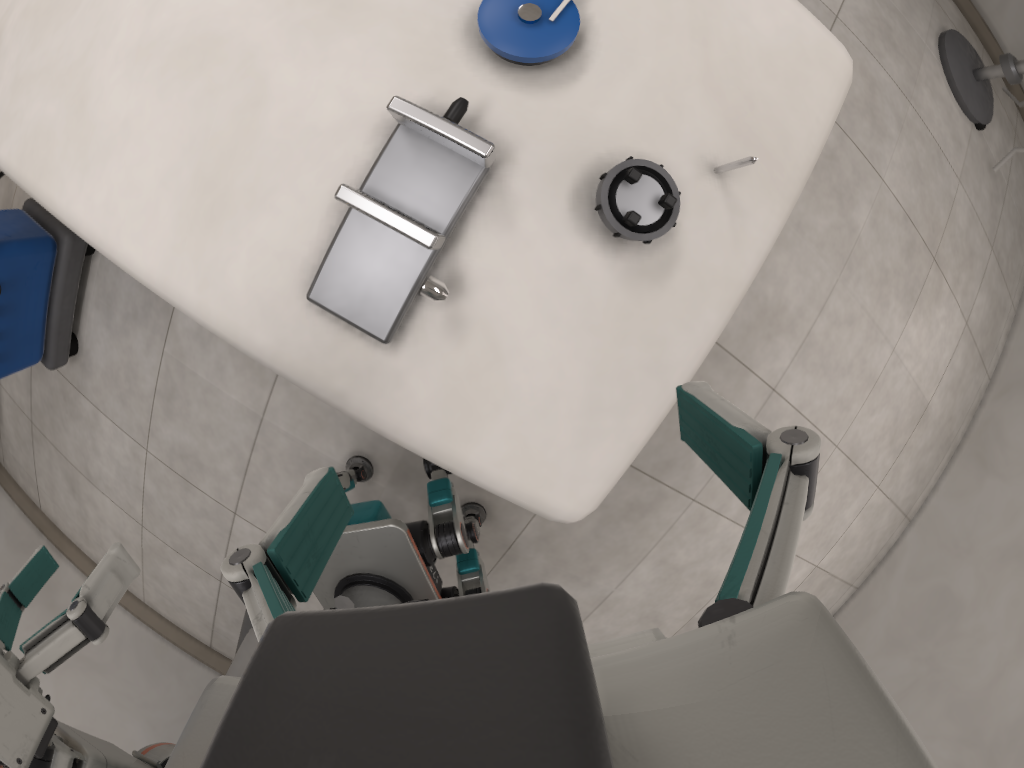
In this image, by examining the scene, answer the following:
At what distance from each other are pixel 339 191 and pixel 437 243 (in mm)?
125

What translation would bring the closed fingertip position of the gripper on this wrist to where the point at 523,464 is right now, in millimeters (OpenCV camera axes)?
(19, 85, 429)

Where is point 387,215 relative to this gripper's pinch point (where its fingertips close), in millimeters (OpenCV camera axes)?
(-129, -206, 246)

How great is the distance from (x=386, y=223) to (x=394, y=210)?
16mm

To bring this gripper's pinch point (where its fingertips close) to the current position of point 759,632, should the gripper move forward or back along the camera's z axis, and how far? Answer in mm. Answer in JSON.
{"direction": "back", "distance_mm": 130}

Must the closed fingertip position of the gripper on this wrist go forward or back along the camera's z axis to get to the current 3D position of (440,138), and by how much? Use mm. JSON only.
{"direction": "forward", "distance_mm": 240}

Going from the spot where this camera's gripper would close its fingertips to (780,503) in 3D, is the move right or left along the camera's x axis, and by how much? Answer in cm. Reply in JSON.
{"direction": "right", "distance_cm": 6.7}

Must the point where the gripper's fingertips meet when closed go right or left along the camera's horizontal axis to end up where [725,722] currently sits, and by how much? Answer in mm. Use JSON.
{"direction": "right", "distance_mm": 25}

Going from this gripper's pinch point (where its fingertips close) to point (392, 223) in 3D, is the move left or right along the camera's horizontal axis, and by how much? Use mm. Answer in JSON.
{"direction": "left", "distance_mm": 124}

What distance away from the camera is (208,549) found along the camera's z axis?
149.6cm

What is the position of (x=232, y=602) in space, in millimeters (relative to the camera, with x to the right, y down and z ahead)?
(-1369, 1070, 1598)

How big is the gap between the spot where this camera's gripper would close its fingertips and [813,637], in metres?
0.140

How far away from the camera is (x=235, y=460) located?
53.57 inches

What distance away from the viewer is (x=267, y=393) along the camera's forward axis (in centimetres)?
128.7

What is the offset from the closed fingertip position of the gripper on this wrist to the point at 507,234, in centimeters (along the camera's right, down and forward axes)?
(-0.3, -21.2, 33.4)

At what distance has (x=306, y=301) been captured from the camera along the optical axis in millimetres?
519

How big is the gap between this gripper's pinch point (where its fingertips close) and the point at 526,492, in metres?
0.467

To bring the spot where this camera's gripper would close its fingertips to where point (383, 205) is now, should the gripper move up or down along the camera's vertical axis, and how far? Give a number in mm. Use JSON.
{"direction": "up", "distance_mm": 218}

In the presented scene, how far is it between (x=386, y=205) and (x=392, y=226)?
0.025m

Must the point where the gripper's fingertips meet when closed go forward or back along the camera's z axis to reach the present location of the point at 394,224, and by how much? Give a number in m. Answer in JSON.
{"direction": "forward", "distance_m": 0.249}
